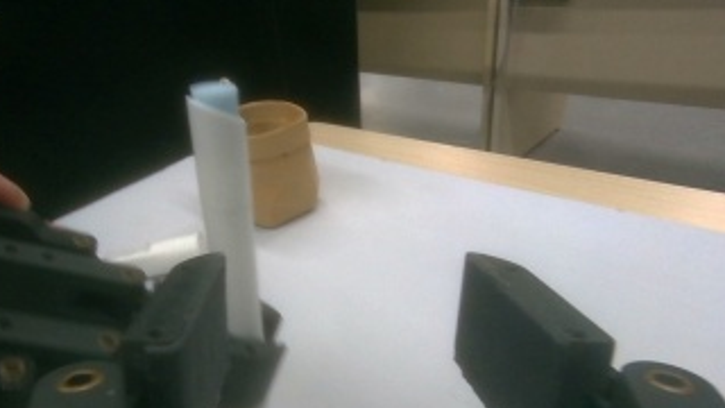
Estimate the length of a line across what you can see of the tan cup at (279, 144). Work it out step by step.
Actual size ≈ 10.3 cm
Edge pixels: (273, 99), (289, 221)
Size in the image = sqrt((289 - 273)^2 + (221 - 99)^2) = 123 px
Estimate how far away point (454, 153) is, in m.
0.506
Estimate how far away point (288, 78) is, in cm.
115.8
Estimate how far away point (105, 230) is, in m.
0.426
